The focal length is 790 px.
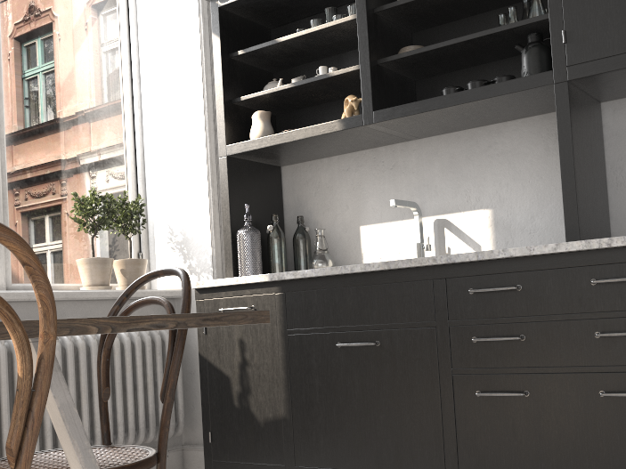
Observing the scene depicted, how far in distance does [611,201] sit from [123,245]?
252 cm

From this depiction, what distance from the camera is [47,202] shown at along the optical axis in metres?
3.95

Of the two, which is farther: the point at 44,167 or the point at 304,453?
the point at 44,167

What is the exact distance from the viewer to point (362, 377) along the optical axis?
9.70ft

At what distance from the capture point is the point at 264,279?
3.22m

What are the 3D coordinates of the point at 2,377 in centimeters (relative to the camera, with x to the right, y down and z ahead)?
(-124, 57, 318)

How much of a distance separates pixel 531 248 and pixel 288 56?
1.74 m

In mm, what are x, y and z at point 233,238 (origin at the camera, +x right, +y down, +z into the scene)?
(-364, 22, 3666)

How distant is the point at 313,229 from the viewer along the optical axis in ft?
12.7

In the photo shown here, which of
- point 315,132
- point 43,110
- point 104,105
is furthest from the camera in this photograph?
point 104,105

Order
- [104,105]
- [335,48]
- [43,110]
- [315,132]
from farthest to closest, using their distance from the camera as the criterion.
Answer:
[104,105], [43,110], [335,48], [315,132]

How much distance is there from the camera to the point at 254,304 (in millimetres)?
3290

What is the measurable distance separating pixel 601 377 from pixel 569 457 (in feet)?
0.93

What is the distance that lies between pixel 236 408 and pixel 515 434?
1243 millimetres

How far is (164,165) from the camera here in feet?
14.2

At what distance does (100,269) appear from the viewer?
386 cm

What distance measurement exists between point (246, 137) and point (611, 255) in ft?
6.36

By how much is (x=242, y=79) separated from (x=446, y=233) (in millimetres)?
1243

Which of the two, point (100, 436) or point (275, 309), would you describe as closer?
point (275, 309)

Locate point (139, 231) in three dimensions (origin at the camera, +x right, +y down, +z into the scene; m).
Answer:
(-0.89, -0.01, 4.11)

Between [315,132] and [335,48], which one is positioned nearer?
[315,132]

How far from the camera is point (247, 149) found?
3.62 metres

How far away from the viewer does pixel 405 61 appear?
3.28 m
